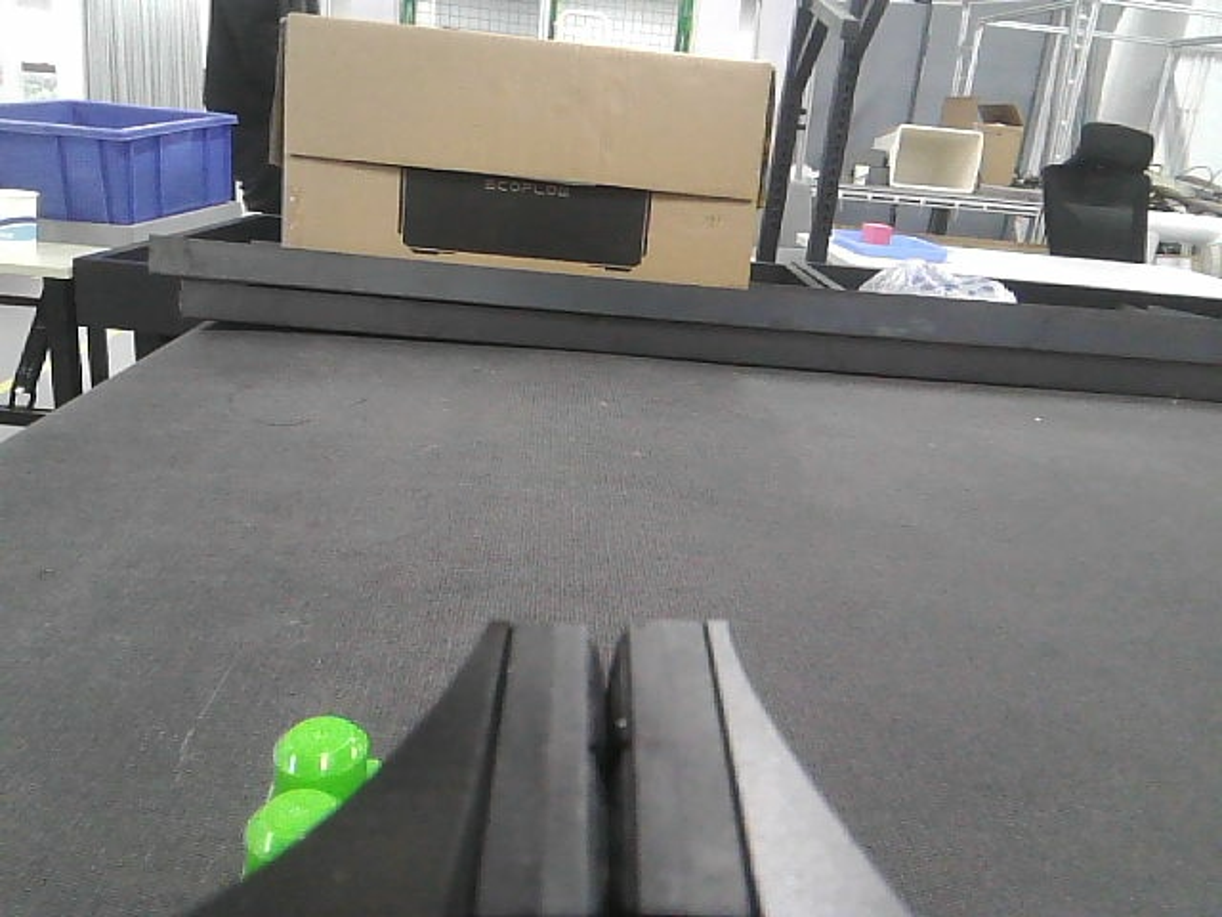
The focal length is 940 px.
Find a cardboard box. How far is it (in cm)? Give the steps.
Position in the image: (468, 148)
Edge pixels: (286, 130), (761, 176)
Size in pixels = sqrt((761 - 286)^2 + (176 - 130)^2) = 477 px
Physical size ≈ 45.1 cm
Depth = focal length * physical size / size in pixels = 940 * 45.1 / 477 = 88.9 cm
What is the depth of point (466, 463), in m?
0.63
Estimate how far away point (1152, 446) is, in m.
0.80
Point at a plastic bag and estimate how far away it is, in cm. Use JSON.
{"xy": [919, 277], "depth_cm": 171.4}
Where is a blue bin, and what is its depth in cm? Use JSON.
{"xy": [104, 163], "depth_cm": 138.3}
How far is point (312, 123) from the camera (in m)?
0.88
